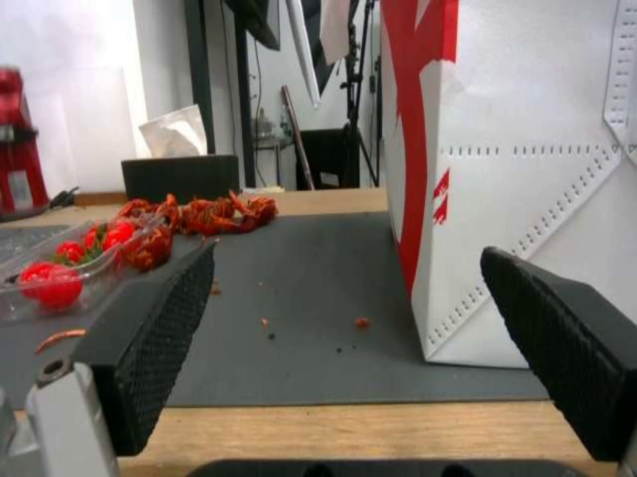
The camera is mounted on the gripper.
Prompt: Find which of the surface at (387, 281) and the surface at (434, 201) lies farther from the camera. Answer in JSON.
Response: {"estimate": "surface at (387, 281)"}

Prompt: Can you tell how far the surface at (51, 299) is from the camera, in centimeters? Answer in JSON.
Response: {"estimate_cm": 28.0}

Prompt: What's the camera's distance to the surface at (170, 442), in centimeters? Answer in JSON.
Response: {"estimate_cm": 17.3}

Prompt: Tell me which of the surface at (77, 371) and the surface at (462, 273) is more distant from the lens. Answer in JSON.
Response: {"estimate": "surface at (462, 273)"}

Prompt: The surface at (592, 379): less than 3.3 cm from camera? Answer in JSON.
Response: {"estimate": false}

